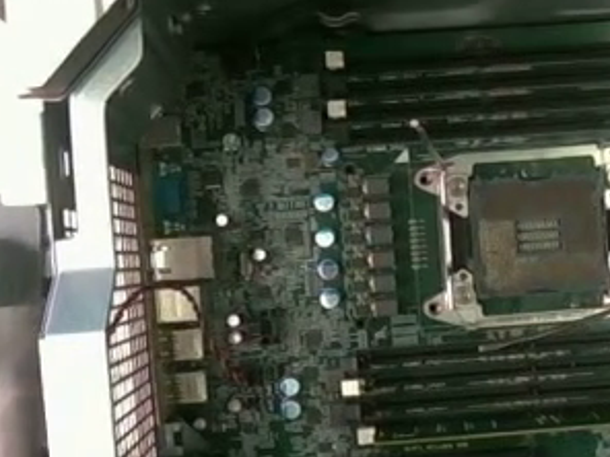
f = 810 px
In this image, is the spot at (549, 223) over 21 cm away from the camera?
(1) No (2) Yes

(2)

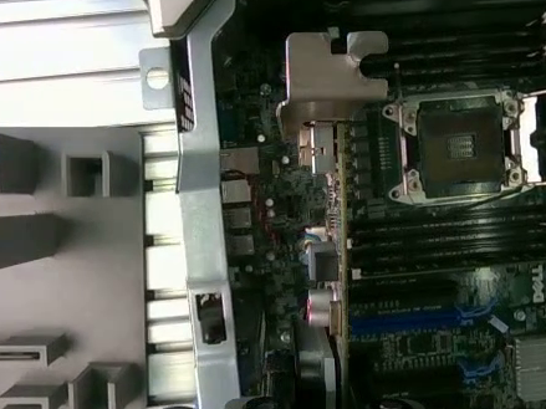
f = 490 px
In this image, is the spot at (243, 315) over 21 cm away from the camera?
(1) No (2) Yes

(2)

